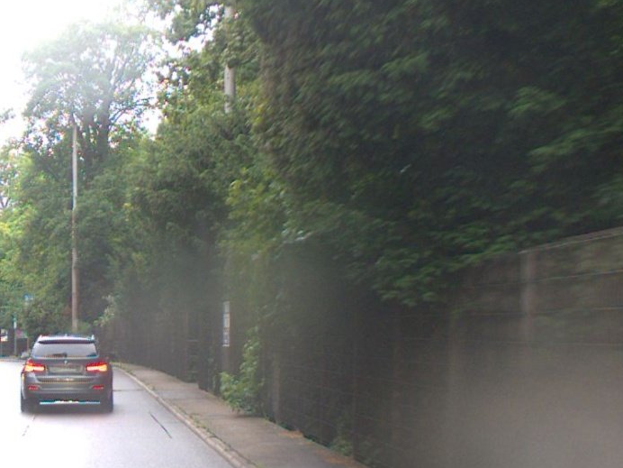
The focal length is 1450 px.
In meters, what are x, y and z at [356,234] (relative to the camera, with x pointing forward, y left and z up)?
(12.19, -0.37, 0.00)

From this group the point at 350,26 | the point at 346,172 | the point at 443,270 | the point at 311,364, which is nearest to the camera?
the point at 350,26

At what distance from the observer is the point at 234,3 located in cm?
1346

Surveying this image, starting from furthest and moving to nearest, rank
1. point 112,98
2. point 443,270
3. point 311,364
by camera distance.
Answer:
point 112,98 > point 311,364 > point 443,270

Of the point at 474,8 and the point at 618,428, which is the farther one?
the point at 474,8

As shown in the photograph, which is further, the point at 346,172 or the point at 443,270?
the point at 346,172

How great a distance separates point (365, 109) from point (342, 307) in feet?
21.9

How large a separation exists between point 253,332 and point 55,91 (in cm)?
5206

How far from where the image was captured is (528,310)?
1049cm

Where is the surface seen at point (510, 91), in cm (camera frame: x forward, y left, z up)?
(1166, -152, 104)

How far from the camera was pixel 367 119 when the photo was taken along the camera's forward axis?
38.4ft

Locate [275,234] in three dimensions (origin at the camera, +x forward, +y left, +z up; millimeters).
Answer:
(16580, 413, 5)

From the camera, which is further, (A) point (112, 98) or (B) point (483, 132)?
(A) point (112, 98)

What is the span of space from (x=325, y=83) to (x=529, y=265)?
7.40ft

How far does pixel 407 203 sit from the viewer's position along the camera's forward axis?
1269 cm

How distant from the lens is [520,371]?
1062cm

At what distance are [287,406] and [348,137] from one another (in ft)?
32.7

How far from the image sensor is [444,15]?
11114mm

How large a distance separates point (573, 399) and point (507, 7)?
111 inches

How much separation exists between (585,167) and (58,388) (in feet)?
53.9

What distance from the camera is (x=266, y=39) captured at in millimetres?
13424

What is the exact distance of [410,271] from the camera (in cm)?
1216

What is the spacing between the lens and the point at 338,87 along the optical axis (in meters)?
11.7
